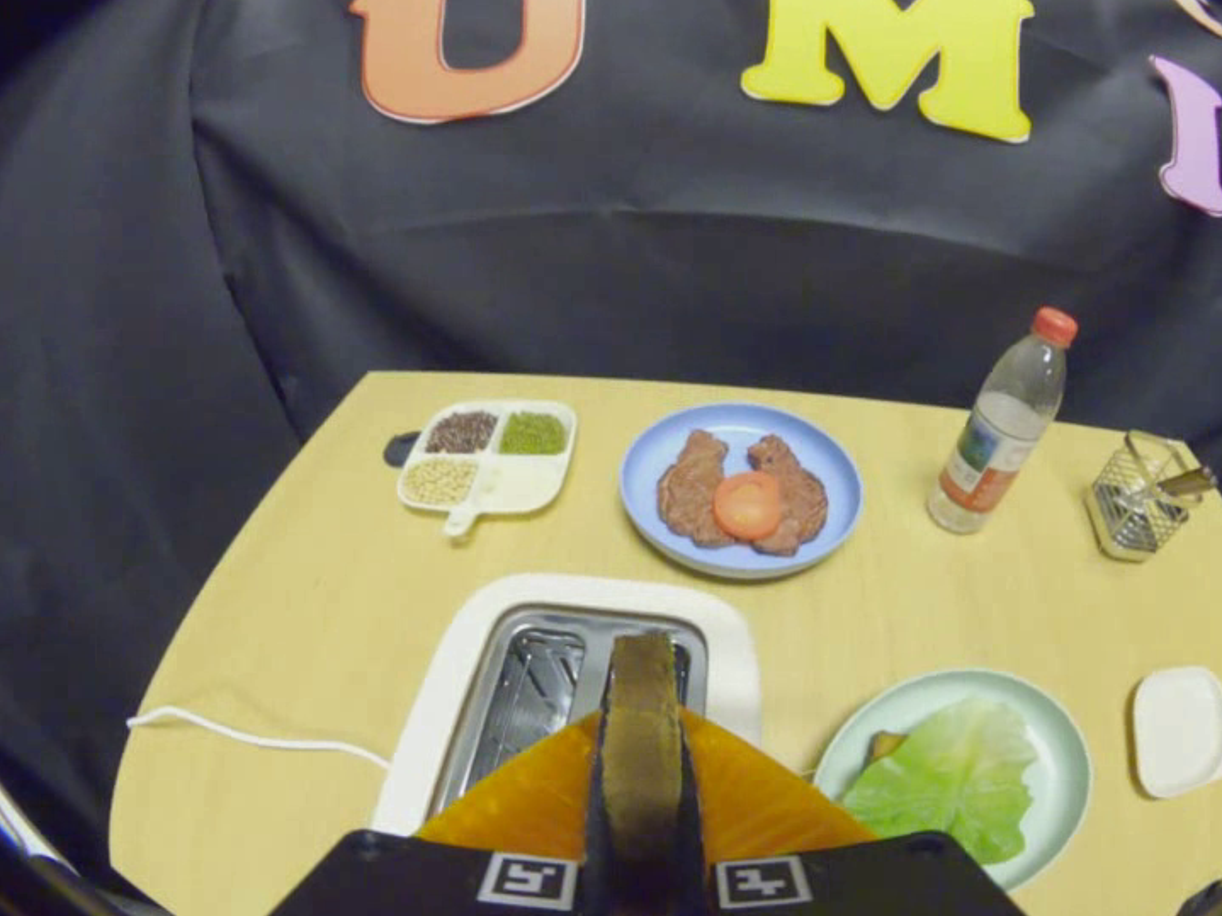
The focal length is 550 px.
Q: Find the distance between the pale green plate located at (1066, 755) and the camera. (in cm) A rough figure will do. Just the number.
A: 24
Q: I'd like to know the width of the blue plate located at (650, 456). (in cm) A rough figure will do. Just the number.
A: 21
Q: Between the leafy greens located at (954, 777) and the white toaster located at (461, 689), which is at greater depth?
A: leafy greens
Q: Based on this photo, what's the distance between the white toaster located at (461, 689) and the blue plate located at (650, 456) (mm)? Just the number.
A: 341
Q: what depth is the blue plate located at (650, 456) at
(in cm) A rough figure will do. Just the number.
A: 49
